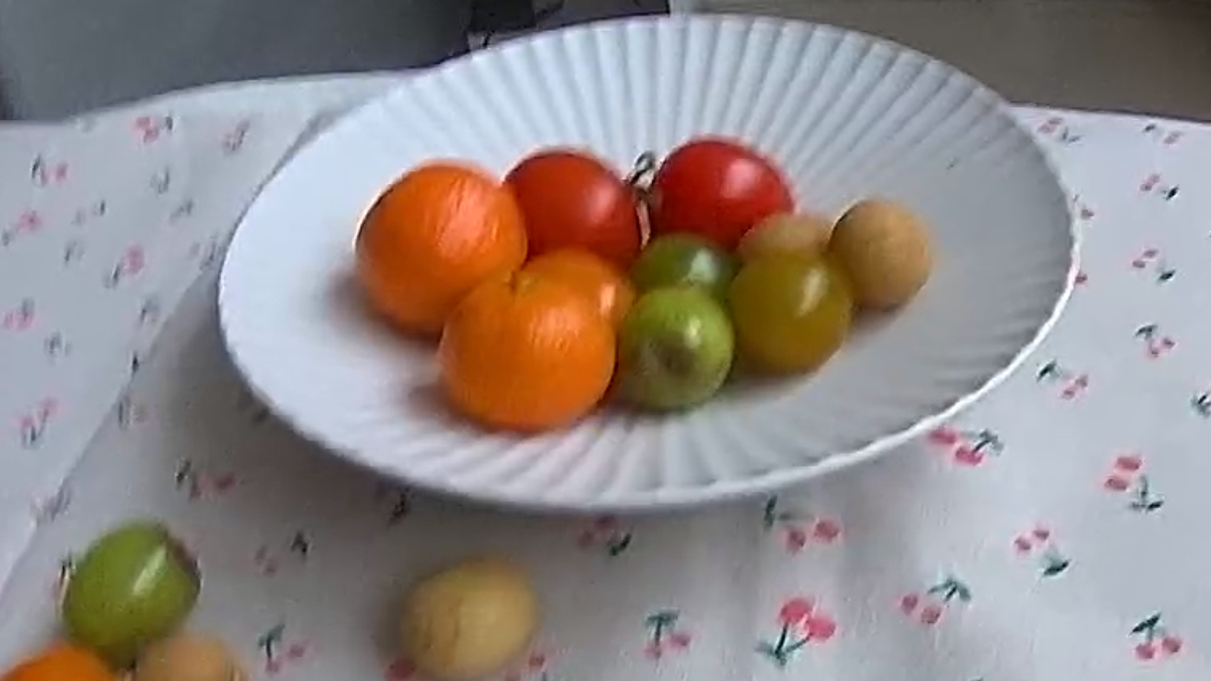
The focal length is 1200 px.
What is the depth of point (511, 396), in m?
0.248
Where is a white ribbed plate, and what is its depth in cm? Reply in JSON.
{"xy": [854, 116], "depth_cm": 32.6}
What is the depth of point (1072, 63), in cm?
111.3
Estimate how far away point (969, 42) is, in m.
1.158
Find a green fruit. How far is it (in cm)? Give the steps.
Location: (676, 340)
Edge pixels: (676, 287), (676, 409)
Apparent size = 409 − 287 = 122 px
Actual size ≈ 2.6 cm
Depth = focal length × actual size / apparent size = 1200 × 2.6 / 122 = 25.6 cm
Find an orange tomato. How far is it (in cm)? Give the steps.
Location: (444, 231)
Edge pixels: (366, 297), (505, 186)
Apparent size = √((505 − 366)² + (297 − 186)²) = 178 px
Actual size ≈ 4.2 cm
Depth = focal length × actual size / apparent size = 1200 × 4.2 / 178 = 28.3 cm
